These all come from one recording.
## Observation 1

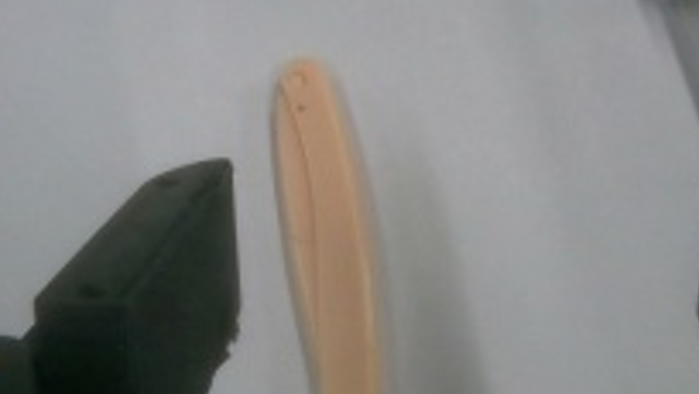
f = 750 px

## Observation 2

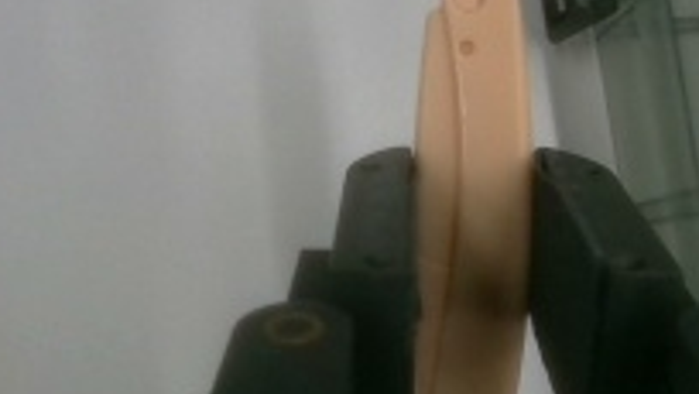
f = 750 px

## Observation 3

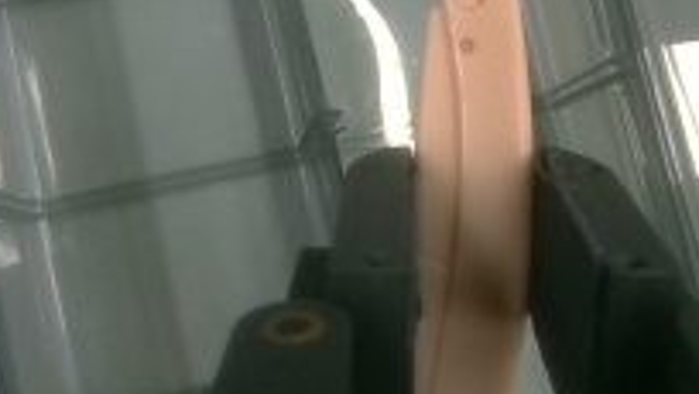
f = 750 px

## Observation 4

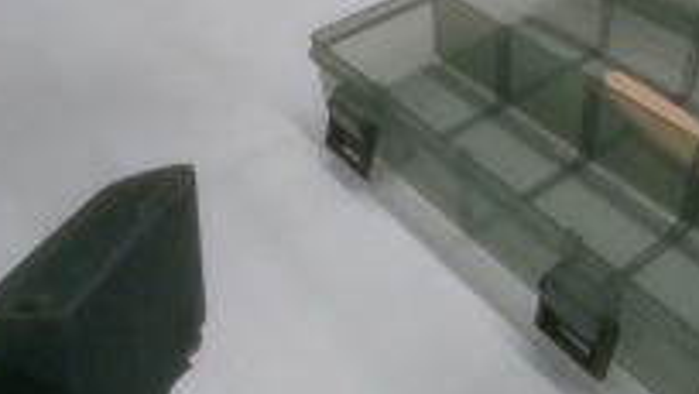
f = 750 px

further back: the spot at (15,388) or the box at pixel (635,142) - The box at pixel (635,142).
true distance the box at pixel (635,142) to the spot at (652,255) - 4 cm.
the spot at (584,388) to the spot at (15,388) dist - 20 cm.
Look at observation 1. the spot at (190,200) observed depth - 9 cm.
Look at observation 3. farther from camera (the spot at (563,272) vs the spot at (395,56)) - The spot at (395,56).
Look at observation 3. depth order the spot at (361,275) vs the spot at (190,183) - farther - The spot at (190,183).
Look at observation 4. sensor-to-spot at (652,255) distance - 25 cm.
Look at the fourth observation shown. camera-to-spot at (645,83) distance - 32 cm.
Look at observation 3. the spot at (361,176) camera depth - 9 cm.
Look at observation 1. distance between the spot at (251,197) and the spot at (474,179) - 5 cm.
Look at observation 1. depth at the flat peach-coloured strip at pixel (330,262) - 16 cm.
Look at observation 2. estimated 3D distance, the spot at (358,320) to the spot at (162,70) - 13 cm.
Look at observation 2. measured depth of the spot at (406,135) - 19 cm.
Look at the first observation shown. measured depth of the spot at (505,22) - 18 cm.
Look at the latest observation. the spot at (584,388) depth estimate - 22 cm.
